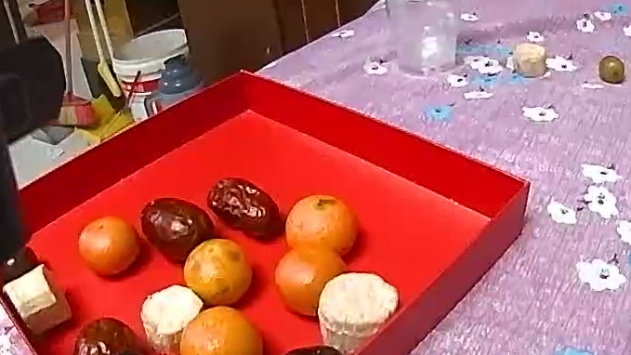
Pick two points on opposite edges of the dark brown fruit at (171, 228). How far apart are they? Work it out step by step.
Real span ≈ 3.1 cm
Endpoints: (155, 245), (195, 205)
Span in the image = √((195 − 155)² + (245 − 205)²) = 57 px
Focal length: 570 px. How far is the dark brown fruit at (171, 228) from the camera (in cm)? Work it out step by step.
Distance from the camera = focal length × real span / span in the image = 570 × 3.1 / 57 = 31.0 cm
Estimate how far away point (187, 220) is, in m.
0.30
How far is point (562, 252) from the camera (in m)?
0.29
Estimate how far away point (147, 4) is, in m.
2.09
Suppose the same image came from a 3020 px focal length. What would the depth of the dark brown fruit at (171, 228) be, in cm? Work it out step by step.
Distance from the camera = focal length × real span / span in the image = 3020 × 3.1 / 57 = 164.2 cm
